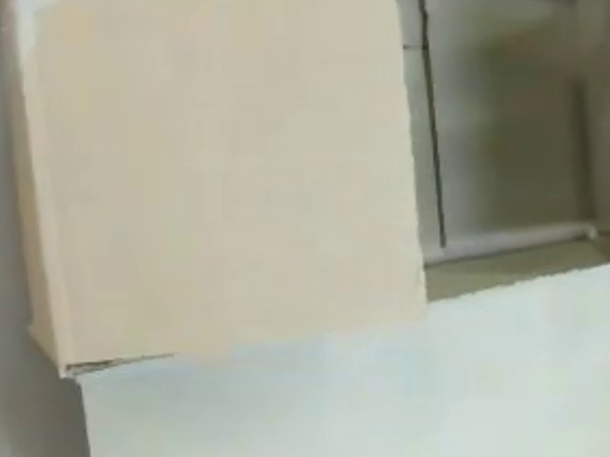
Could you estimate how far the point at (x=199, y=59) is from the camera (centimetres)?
25.0 cm

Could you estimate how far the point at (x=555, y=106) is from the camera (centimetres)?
47.7 cm

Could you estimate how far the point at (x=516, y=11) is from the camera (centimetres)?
46.2 cm

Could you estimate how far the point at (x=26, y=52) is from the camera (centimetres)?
24.1 cm

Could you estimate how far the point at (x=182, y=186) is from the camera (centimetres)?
25.2 cm

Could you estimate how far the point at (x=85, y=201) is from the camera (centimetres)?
24.7 cm

